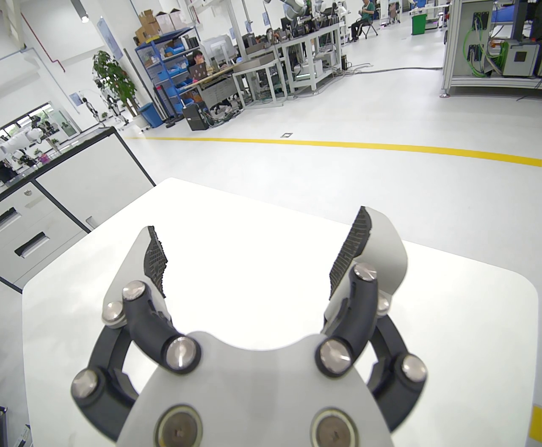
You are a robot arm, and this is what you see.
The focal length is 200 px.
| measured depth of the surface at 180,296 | 0.38 m. |
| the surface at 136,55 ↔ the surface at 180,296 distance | 5.63 m. |
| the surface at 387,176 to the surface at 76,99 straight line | 7.25 m. |
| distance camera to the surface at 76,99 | 4.95 m. |
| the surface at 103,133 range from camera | 0.83 m. |
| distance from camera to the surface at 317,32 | 2.86 m. |
